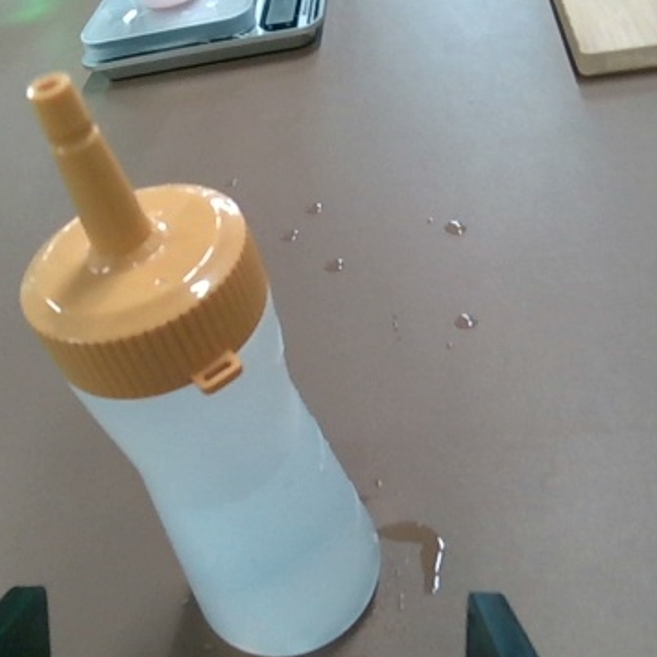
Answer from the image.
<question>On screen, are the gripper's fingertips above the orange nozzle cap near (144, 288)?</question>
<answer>No</answer>
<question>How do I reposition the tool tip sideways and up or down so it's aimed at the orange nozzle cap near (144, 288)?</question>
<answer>Left 2.3 centimeters and up 7.3 centimeters</answer>
